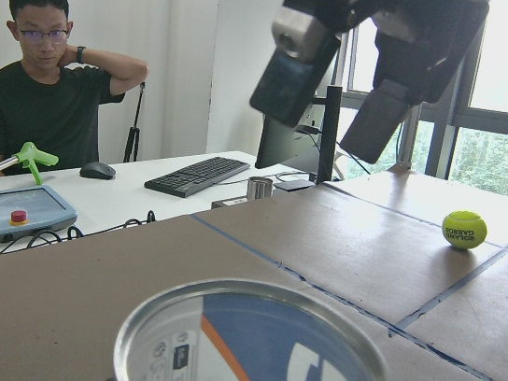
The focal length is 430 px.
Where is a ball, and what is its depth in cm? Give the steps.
Pixel: (465, 229)
Opposite edges: (465, 211), (465, 248)
Size in pixels = 248 - 211 = 37 px
True size ≈ 6.2 cm
Depth = focal length · true size / size in pixels = 430 · 6.2 / 37 = 72.1 cm
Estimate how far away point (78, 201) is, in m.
1.07
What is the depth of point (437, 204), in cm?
99.5
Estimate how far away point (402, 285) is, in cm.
60.5
